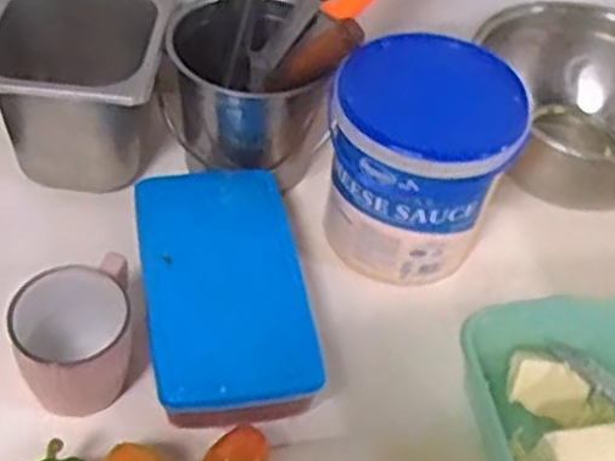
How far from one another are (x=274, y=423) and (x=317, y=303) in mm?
130

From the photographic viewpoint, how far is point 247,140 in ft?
2.695

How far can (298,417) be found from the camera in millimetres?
717

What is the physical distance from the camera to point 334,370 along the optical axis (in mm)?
764

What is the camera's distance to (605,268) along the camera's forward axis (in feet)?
2.782

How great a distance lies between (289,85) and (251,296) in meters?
0.194

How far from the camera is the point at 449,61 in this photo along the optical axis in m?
0.756

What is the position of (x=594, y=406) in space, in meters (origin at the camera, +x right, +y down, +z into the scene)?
(0.234, 0.144, 0.736)

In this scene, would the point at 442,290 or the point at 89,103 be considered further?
the point at 442,290

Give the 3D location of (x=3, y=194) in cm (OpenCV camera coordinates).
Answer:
(-30.7, -3.7, 87.2)

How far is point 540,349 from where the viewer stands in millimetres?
749

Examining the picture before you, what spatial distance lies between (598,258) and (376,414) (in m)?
0.274

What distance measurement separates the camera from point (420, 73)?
755mm

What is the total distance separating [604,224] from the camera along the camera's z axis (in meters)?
0.877

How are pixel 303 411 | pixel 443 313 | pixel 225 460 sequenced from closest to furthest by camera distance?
pixel 225 460
pixel 303 411
pixel 443 313

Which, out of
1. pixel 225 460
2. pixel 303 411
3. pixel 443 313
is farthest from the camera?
pixel 443 313

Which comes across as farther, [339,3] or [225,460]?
[339,3]

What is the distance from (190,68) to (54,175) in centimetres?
16.4

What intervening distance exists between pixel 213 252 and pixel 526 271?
12.25 inches

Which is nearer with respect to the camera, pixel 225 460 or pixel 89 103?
pixel 225 460

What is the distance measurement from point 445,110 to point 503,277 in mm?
192

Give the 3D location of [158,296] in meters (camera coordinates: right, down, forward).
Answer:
(-0.117, 0.052, 0.692)

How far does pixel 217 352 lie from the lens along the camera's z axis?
67.2 centimetres
